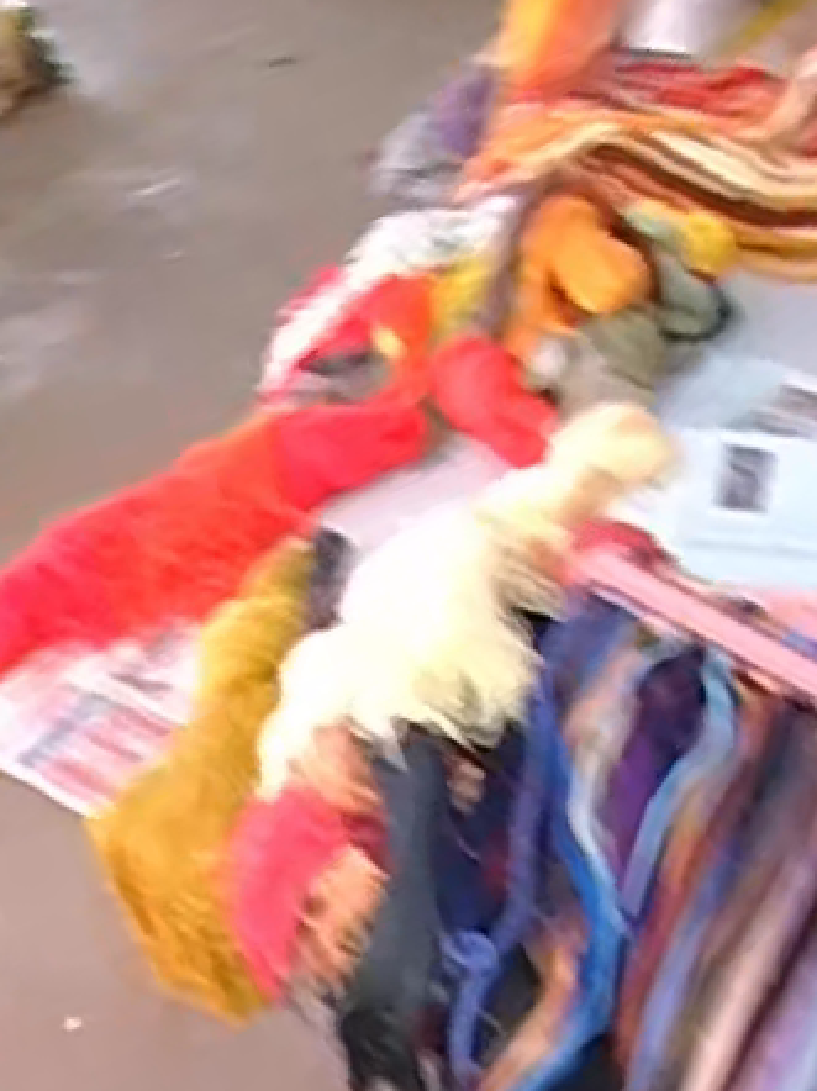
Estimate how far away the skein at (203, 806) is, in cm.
98.7
